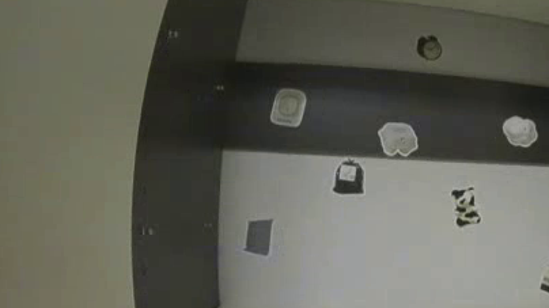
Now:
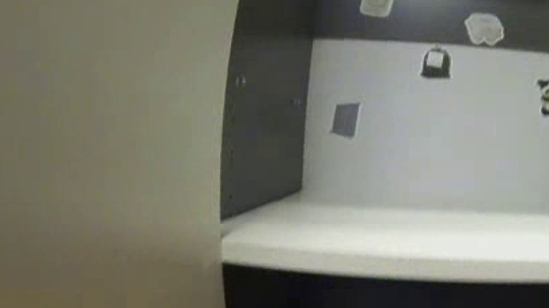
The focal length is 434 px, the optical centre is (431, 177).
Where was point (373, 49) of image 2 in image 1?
[284, 162]
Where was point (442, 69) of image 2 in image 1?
[355, 184]
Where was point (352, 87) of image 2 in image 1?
[264, 203]
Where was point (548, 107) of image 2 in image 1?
[463, 218]
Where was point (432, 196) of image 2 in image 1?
out of view
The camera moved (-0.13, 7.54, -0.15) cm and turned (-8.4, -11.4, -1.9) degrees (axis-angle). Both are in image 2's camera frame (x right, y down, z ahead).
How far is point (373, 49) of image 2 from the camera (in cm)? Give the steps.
Same point in image 1: (284, 162)
Lens distortion: too large to triangulate
Depth ≈ 47.9 cm
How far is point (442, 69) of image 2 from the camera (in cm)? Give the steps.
Same point in image 1: (355, 184)
Lens distortion: too large to triangulate
Depth ≈ 48.4 cm
